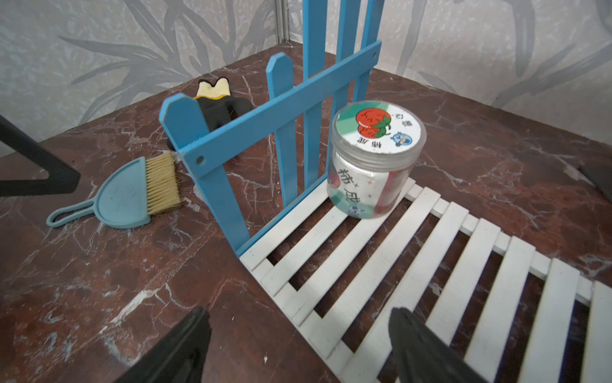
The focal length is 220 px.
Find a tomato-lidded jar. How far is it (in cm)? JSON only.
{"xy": [379, 136], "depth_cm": 18.8}
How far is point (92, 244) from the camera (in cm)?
25.4
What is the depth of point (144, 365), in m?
0.061
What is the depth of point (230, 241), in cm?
20.7
